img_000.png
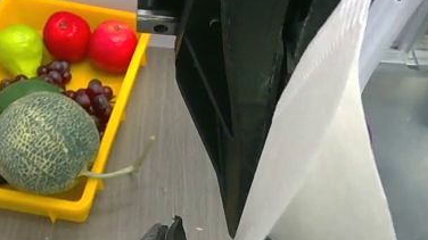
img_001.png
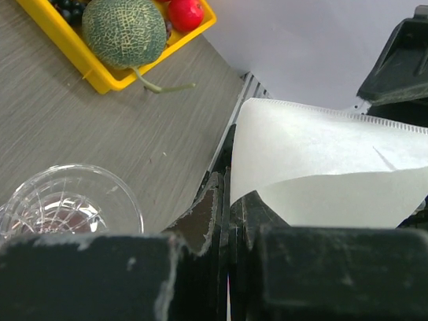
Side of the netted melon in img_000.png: left.
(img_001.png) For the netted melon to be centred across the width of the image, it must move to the right.
